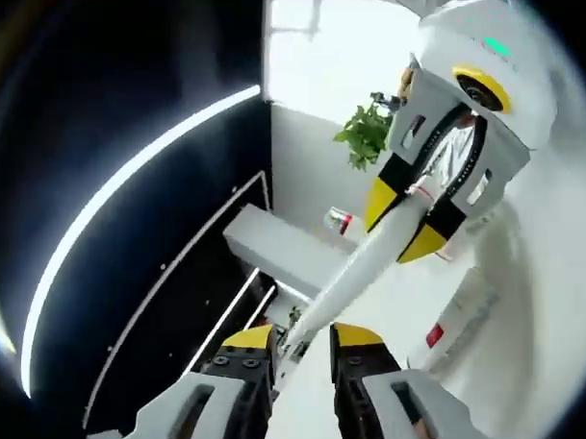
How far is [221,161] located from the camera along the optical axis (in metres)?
2.64

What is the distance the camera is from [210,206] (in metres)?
2.81

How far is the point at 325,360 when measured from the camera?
0.44m

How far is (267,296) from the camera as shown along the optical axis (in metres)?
4.92

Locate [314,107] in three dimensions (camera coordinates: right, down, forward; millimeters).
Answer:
(261, -1448, 2307)

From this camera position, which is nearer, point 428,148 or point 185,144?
point 428,148

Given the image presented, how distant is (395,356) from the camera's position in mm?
165

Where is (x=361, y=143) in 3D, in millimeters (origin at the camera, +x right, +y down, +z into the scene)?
(320, -364, 876)

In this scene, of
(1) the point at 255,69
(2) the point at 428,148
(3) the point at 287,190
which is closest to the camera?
(2) the point at 428,148

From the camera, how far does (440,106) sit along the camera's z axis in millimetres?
95

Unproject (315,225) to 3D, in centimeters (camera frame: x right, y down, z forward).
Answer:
(44.0, 11.4, 402.1)

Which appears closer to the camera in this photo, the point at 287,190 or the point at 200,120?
the point at 200,120

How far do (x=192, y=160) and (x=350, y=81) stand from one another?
6.834 ft

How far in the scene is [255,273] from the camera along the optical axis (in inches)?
180.44

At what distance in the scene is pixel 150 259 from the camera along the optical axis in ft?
7.01

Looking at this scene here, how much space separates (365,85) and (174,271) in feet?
11.35

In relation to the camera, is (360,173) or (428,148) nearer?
(428,148)

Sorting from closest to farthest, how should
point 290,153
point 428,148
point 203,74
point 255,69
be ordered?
1. point 428,148
2. point 203,74
3. point 255,69
4. point 290,153

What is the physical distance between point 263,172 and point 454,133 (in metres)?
3.39

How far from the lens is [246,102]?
2476 millimetres

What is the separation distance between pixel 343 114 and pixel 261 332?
2559mm

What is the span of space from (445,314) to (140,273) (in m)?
2.93

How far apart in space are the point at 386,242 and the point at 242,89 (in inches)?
106.47
